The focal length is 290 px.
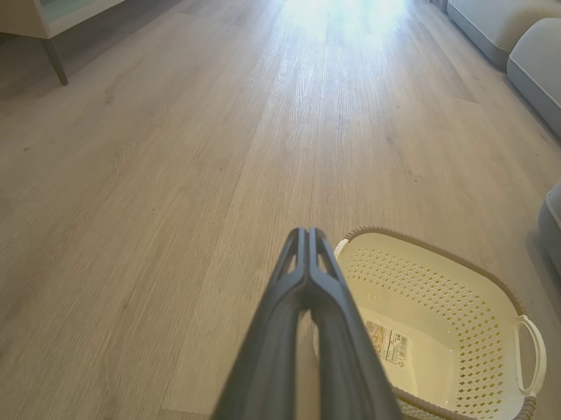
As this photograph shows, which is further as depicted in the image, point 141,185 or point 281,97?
point 281,97

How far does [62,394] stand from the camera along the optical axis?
44.3cm

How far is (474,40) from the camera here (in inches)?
68.41

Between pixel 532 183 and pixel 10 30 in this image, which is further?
pixel 532 183

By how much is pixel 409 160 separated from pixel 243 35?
1022 mm

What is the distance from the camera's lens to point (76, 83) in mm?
953

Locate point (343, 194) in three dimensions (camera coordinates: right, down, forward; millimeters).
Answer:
(167, -41, 746)

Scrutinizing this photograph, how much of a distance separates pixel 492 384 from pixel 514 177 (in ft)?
2.558

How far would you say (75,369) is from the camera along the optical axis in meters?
0.465

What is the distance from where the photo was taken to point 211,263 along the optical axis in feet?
1.939

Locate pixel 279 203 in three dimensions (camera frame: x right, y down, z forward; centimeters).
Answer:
(-0.4, -1.7, 70.5)

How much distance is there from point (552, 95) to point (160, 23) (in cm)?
178.9

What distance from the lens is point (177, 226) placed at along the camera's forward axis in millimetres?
641

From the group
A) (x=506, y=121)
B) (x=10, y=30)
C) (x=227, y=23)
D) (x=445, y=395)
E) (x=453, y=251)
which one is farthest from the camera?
(x=227, y=23)

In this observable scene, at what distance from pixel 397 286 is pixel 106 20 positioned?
159.3cm

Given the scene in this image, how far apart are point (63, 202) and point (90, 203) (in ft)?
0.179

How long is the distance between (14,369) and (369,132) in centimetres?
99.5

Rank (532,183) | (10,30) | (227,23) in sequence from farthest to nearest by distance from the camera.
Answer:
(227,23), (532,183), (10,30)

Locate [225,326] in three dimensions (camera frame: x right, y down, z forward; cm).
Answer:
(-9.4, 20.2, 51.2)

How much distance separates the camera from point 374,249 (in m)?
0.507

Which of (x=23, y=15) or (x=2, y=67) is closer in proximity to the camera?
(x=23, y=15)

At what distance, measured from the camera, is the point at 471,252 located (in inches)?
25.68

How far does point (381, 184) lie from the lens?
0.785m
